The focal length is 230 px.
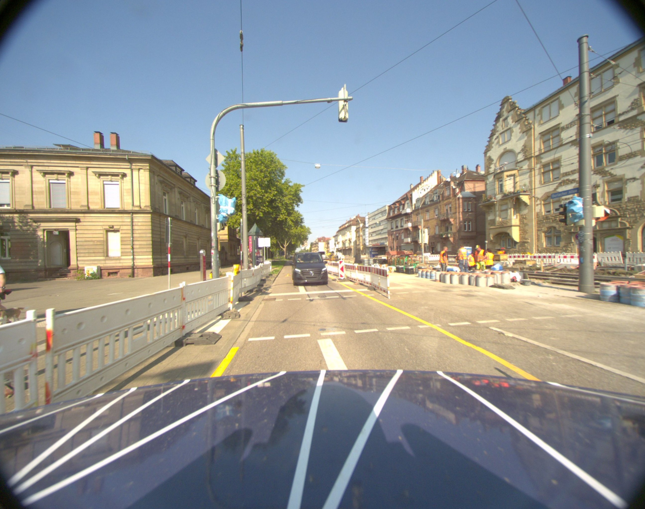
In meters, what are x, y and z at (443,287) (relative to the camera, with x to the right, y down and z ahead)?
(5.66, 1.46, 10.73)

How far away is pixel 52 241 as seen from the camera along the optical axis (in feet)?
58.3

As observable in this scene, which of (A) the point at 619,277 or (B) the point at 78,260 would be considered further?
(B) the point at 78,260

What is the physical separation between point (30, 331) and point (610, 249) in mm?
37162

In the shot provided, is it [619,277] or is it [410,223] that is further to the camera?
[410,223]

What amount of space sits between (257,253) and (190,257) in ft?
25.8

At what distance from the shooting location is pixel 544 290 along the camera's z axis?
30.2 ft

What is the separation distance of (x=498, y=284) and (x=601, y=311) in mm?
3542

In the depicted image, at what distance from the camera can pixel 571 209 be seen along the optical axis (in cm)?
752

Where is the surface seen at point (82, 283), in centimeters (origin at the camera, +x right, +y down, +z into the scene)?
(-1681, 182, 1580)

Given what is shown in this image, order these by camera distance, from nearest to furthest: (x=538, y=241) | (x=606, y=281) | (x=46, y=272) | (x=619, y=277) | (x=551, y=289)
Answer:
(x=551, y=289)
(x=606, y=281)
(x=619, y=277)
(x=46, y=272)
(x=538, y=241)

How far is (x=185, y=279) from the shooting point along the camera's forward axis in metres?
16.6

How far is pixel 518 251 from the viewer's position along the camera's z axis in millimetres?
28988

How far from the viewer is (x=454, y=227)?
40.5m

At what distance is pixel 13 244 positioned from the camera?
55.6 ft

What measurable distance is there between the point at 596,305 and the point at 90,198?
2917cm

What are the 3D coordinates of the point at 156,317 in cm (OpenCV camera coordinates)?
(-257, 94, 349)

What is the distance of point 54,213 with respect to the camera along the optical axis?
56.6ft

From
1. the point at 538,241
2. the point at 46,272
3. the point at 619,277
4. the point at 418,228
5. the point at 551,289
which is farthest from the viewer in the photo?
the point at 418,228

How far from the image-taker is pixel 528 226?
2769 centimetres

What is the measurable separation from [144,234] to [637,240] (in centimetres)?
4115

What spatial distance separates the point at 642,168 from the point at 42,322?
3730 cm

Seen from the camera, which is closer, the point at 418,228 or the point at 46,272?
the point at 46,272
